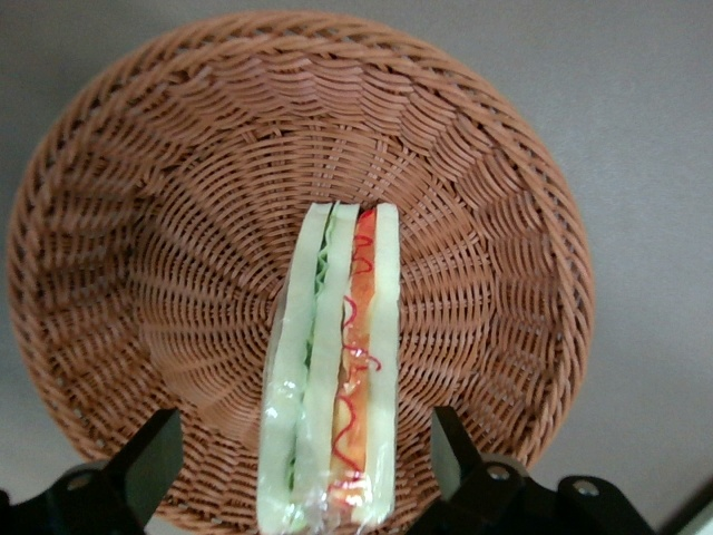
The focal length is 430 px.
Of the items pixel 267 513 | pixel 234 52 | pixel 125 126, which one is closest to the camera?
pixel 267 513

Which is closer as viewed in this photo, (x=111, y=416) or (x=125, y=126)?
(x=125, y=126)

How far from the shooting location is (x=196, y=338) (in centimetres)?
26.1

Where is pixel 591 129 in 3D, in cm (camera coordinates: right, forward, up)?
(12.4, 23.0, 7.7)

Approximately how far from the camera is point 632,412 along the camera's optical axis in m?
0.280

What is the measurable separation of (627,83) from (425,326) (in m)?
0.166

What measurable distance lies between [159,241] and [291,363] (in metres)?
0.126

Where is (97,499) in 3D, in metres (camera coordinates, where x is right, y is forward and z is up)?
(-0.059, 0.096, -0.051)

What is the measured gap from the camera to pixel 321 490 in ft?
0.508

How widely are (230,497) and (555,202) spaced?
253mm

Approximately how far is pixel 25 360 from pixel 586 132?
321 millimetres

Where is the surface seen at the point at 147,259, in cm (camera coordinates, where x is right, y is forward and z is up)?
(-12.4, 25.1, 0.8)

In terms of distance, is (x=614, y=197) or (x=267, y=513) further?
(x=614, y=197)

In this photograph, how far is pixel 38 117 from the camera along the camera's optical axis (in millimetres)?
246

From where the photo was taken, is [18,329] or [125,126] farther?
[18,329]

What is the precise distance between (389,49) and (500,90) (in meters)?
0.080

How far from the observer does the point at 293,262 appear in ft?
0.664

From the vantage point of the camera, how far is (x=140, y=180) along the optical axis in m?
0.234

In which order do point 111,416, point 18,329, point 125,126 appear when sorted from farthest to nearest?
1. point 111,416
2. point 18,329
3. point 125,126

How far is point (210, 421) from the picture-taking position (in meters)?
0.281

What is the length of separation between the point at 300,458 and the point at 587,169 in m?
0.208

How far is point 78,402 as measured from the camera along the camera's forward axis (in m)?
0.240

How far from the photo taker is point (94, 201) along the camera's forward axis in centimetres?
21.9
